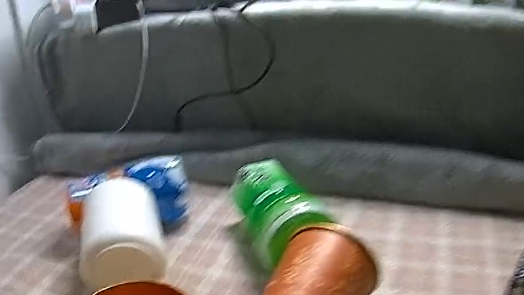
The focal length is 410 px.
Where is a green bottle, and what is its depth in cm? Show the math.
Position in the image: (275, 207)
Edge pixels: (246, 226), (299, 185)
Size in the image = sqrt((299 - 246)^2 + (226 - 185)^2) = 67 px
Physical size ≈ 5.6 cm
Depth = focal length * physical size / size in the image = 410 * 5.6 / 67 = 34.3 cm
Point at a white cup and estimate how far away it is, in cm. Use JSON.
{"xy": [120, 249], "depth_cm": 29.6}
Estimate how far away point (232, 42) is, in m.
0.432
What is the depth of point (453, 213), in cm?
36.3
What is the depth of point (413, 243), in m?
0.337
